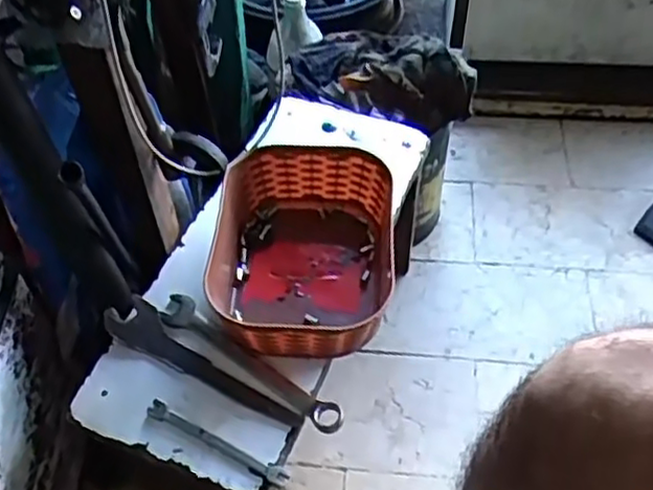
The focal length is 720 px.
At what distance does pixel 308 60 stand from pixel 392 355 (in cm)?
38.9

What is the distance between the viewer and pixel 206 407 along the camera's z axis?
24.26 inches

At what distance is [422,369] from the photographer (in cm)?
90.1

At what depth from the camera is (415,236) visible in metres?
1.007

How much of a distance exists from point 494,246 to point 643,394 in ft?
2.268

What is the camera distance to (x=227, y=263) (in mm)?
698

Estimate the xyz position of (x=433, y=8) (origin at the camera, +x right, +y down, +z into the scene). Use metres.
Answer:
(0.205, -0.452, 1.381)

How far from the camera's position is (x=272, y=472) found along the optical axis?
0.578 m

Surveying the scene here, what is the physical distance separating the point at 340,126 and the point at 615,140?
55.6 centimetres

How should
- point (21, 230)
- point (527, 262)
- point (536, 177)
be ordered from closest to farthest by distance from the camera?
point (21, 230) < point (527, 262) < point (536, 177)

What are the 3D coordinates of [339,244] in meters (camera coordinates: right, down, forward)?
(0.013, -0.001, 0.721)

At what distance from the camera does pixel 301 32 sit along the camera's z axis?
3.270 ft

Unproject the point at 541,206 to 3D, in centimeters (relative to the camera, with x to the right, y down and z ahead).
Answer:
(31.9, -5.7, 107.7)

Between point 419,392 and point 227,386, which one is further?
point 419,392

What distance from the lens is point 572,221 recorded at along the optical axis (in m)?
1.058

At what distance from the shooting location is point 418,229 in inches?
39.15

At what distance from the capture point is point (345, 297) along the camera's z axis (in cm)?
67.8

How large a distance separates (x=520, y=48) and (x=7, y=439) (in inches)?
37.57

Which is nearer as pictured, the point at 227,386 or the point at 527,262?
the point at 227,386

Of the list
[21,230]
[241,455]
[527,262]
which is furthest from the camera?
[527,262]

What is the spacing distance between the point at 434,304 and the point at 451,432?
182mm

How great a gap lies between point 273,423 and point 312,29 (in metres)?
0.614
